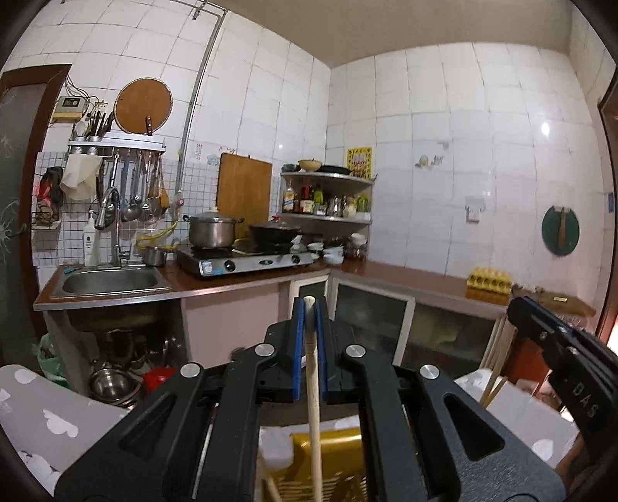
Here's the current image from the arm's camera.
Is the distance from the camera to the spot at pixel [269, 134] greater than the distance to the spot at pixel [274, 229]? Return a boolean. Answer: True
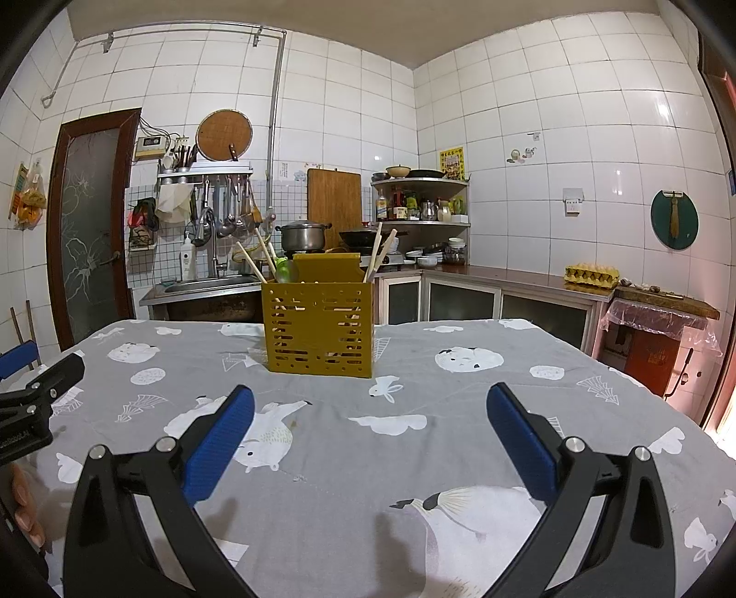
Is the distance from the camera to the spot at pixel [479, 260] greater than the distance to the spot at pixel [195, 146]? Return a boolean. Answer: True
